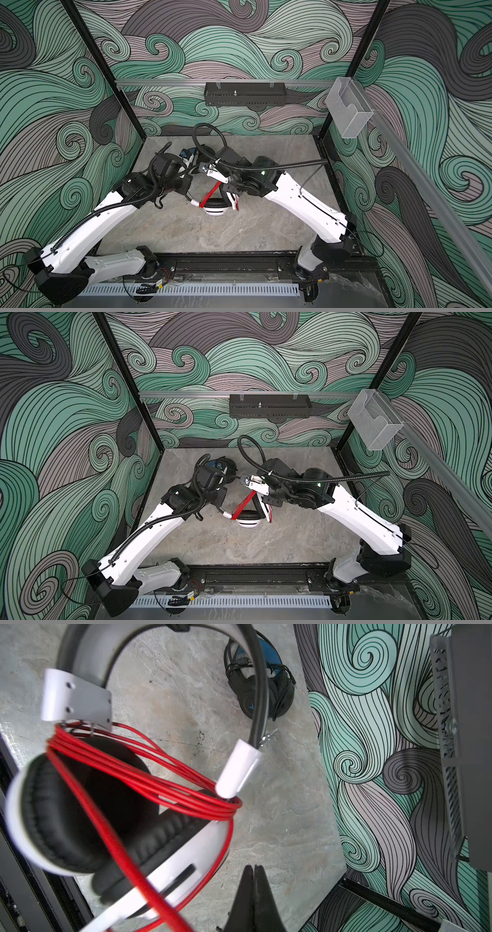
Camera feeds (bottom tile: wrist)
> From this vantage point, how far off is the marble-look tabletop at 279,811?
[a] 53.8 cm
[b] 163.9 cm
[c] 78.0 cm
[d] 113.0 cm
[a]
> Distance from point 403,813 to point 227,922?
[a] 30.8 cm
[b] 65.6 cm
[b]
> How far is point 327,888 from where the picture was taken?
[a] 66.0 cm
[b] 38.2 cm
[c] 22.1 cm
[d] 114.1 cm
[a]
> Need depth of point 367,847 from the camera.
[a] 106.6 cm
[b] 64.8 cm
[b]
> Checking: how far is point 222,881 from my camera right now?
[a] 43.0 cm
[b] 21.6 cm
[a]
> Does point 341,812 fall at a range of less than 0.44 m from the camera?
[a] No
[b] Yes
[a]
